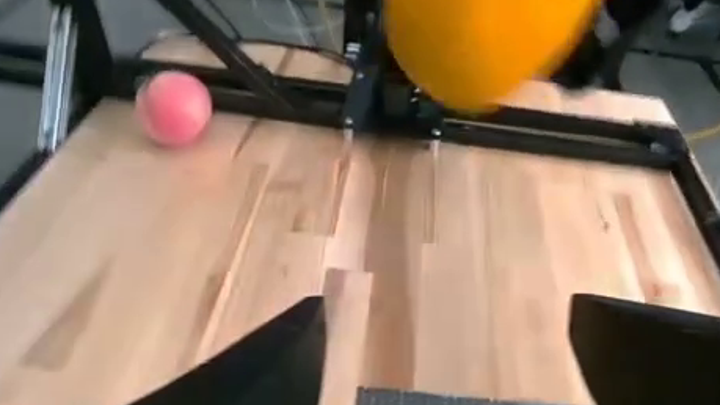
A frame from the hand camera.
> From where this photo was taken, how far away is the spot at pixel <231, 269>, in centimetres?
approximately 46.9 cm
> From where this photo was taken, how far away is the spot at pixel <156, 99>, in centimetres?
approximately 55.3 cm
> From where this photo was taken, how far away is the spot at pixel <209, 308>, in centimetres?
approximately 43.8 cm
> From where this photo was taken, how far away is the spot at pixel <269, 116>, in centimetres?
approximately 63.6 cm
> From where this photo was taken, how far away is the spot at pixel <109, 79>, in centimetres?
approximately 63.9 cm
> From where this photo was taken, how far away is the spot at pixel <36, 220>, in centimetres?
approximately 49.8 cm
> how far apart the spot at pixel <109, 79> and the spot at pixel <156, 99>
In centimetres, please.
approximately 12.9 cm
